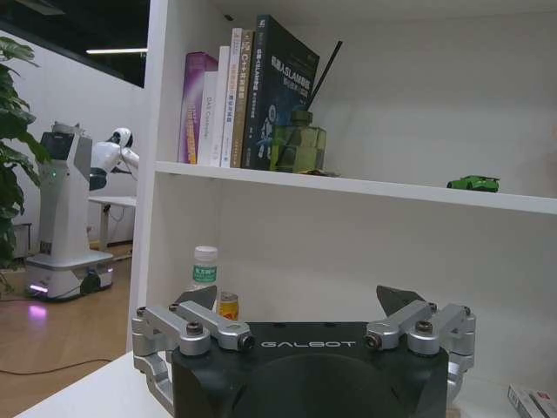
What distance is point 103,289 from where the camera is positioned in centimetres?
294.8

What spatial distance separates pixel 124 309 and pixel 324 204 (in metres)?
2.364

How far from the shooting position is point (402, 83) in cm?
66.7

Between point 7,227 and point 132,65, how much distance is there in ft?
19.837

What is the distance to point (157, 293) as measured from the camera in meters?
0.639

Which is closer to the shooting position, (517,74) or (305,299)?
(517,74)

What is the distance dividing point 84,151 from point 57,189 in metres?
0.350

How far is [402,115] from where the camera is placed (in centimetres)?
67.0

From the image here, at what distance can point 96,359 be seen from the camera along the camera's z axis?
6.275 feet

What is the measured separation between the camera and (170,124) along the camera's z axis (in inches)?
24.17

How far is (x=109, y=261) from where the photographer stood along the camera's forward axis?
2.983 m

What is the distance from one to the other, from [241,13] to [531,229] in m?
0.700

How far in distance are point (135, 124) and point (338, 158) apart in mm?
4511

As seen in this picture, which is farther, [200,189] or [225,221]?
[225,221]

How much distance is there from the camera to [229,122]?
59.5 cm

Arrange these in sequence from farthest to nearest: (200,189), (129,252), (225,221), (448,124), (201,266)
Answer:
1. (129,252)
2. (225,221)
3. (200,189)
4. (448,124)
5. (201,266)

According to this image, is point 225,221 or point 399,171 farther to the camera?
point 225,221

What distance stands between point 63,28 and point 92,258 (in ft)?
19.577

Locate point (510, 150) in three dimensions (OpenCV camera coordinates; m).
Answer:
(0.416, -0.113, 0.608)

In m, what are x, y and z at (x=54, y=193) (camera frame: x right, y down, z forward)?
(-1.693, -0.145, 2.553)

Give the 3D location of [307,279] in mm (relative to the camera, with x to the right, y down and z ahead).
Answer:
(63, 148, 756)

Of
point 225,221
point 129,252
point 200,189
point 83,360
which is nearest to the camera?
point 200,189

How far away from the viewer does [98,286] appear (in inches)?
113.57
